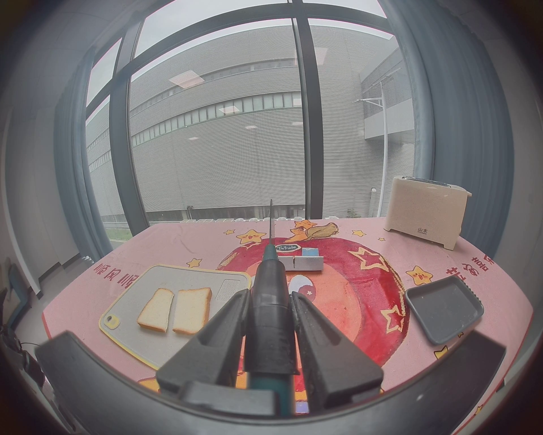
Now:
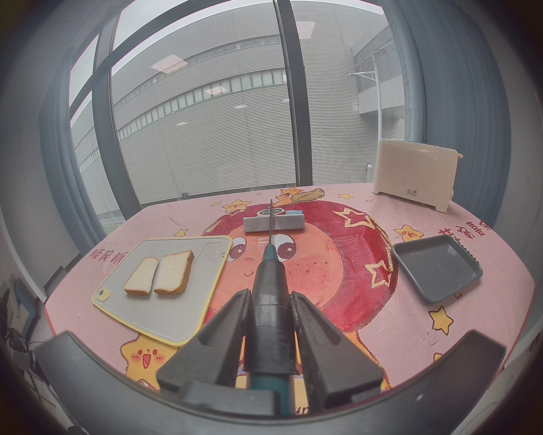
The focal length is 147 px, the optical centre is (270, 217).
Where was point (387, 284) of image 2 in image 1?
[400, 329]
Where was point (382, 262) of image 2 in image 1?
[395, 308]
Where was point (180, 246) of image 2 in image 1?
[196, 279]
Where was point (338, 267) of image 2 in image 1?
[357, 312]
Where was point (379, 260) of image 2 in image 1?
[393, 305]
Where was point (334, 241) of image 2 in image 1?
[351, 284]
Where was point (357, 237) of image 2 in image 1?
[373, 281]
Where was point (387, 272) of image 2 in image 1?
[400, 318]
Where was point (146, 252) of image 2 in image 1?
[157, 280]
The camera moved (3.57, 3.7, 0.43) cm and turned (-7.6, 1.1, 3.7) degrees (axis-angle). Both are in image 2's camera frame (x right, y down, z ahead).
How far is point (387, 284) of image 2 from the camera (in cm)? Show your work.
In image 1: (400, 329)
Lens distortion: too large to triangulate
Depth by eye: about 14.3 cm
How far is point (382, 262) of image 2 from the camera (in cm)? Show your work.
In image 1: (395, 308)
Lens distortion: too large to triangulate
Depth by eye: about 17.3 cm
